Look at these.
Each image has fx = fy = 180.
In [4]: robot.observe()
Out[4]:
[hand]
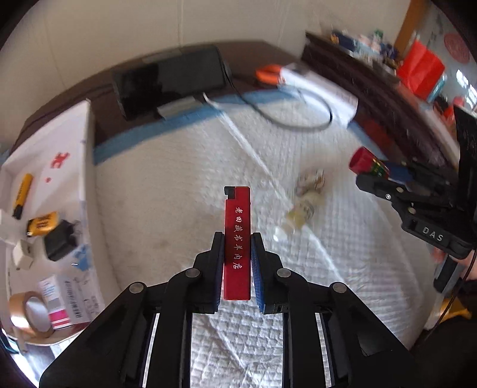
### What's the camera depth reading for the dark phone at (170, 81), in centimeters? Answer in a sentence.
The distance between the lens and the dark phone at (170, 81) is 20.3 centimetres.

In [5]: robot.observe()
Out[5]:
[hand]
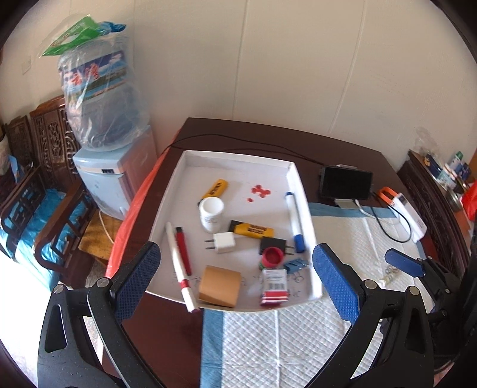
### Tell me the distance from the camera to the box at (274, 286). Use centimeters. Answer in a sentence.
Along the camera's viewing axis, the box at (274, 286) is 21.9 centimetres out.

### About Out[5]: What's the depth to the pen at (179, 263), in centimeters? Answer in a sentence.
The distance from the camera to the pen at (179, 263) is 22.9 centimetres.

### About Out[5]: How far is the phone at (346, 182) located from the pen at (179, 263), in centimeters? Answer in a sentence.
The actual distance between the phone at (346, 182) and the pen at (179, 263) is close to 37.2 centimetres.

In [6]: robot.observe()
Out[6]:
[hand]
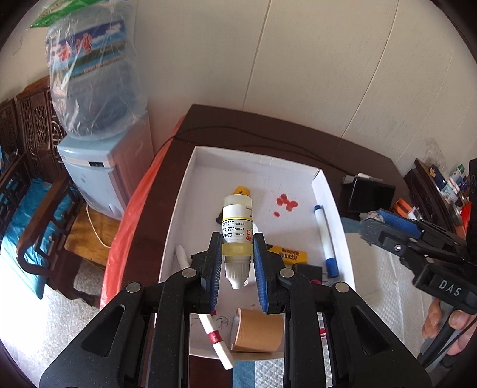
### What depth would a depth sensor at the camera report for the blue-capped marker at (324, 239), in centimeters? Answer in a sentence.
As far as I can tell, the blue-capped marker at (324, 239) is 27.0 centimetres from the camera.

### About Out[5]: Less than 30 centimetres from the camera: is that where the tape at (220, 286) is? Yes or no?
yes

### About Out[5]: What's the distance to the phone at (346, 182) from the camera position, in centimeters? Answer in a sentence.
In camera coordinates, the phone at (346, 182) has a depth of 36.3 centimetres.

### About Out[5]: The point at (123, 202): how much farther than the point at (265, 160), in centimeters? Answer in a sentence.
With the point at (265, 160) set to zero depth, the point at (123, 202) sits at 17.8 centimetres.

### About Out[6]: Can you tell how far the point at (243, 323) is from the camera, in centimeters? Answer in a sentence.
In camera coordinates, the point at (243, 323) has a depth of 14.5 centimetres.

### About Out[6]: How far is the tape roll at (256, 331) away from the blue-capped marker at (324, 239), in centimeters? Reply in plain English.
Straight-line distance, the tape roll at (256, 331) to the blue-capped marker at (324, 239): 18.9 centimetres.

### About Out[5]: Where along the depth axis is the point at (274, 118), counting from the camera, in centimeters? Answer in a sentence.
The point at (274, 118) lies at roughly 62.2 centimetres from the camera.

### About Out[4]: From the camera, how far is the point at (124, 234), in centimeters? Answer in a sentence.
From the lens, the point at (124, 234) is about 14.9 centimetres away.

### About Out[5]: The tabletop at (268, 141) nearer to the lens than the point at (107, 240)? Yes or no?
yes

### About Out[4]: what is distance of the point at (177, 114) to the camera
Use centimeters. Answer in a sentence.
The z-distance from the camera to the point at (177, 114) is 22.7 centimetres.

